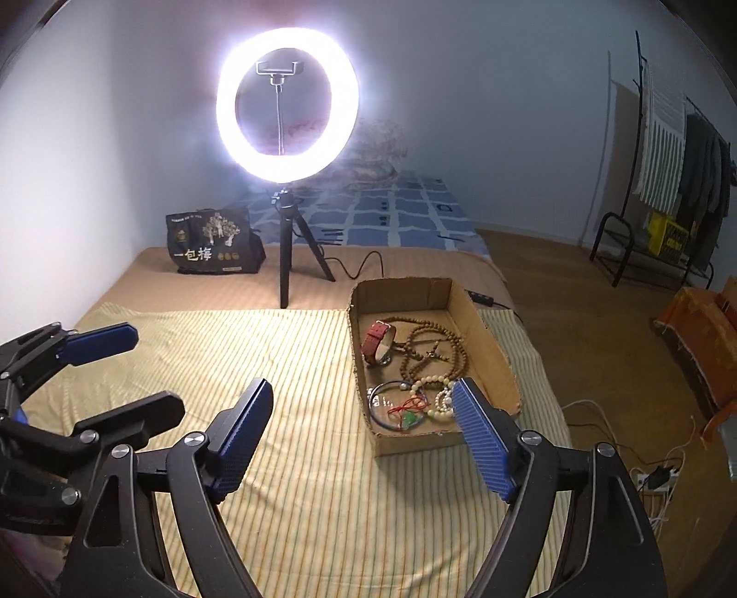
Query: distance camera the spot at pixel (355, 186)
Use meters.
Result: 1.169
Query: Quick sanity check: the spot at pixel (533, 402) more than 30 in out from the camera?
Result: No
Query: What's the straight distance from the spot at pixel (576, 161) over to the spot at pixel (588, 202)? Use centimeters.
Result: 31.6
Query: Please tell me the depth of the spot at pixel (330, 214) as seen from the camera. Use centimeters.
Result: 91.9
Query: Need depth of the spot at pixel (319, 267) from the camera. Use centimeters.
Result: 60.7
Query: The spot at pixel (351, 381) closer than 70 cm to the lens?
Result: Yes
